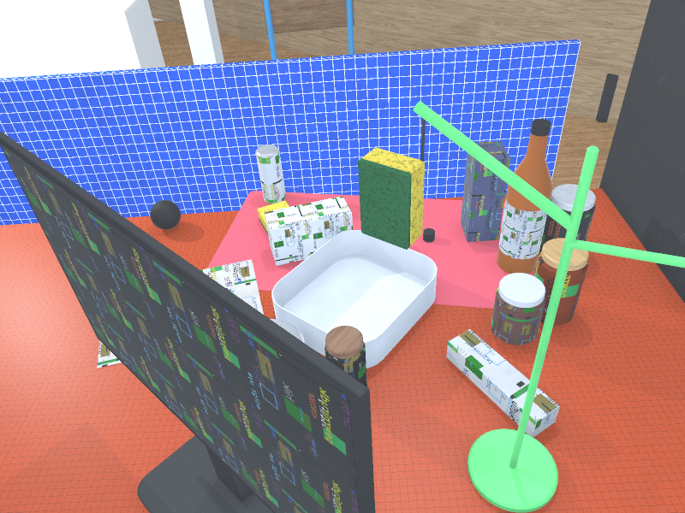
1. How far back from the lens is the box at pixel (500, 381)?
The camera is 32.5 inches from the box at pixel (500, 381).
2. How far back from the lens is the bin at pixel (357, 292)?
The camera is 41.3 inches from the bin at pixel (357, 292).
3. How far back from the lens is the spot at pixel (375, 175)?
The camera is 22.0 inches from the spot at pixel (375, 175).
4. How far back from the lens is the spot at pixel (158, 115)?
The camera is 58.9 inches from the spot at pixel (158, 115).
5. How far back from the lens is the ball at pixel (165, 215)?
The camera is 47.8 inches from the ball at pixel (165, 215).
6. How far back from the lens is the spot at pixel (539, 473)?
The camera is 29.0 inches from the spot at pixel (539, 473).
7. What distance is the spot at pixel (279, 7) from the camera at?
It's 99.6 inches away.
